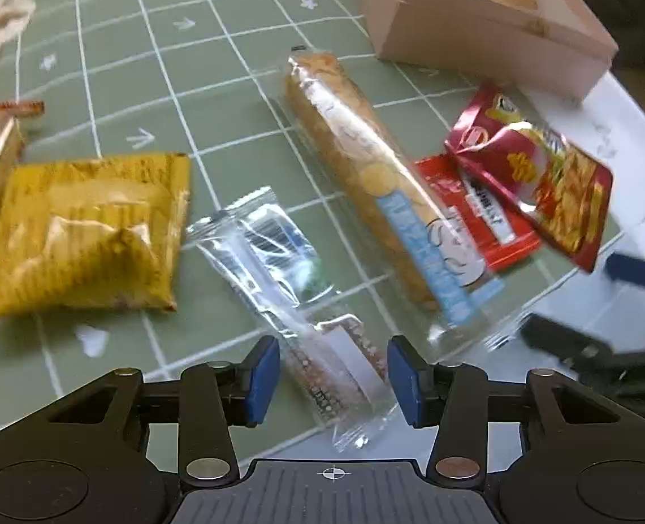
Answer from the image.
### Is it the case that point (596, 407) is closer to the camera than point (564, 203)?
yes

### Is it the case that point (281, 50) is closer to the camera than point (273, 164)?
no

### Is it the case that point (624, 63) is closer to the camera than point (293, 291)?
no

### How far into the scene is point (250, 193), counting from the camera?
0.204 meters

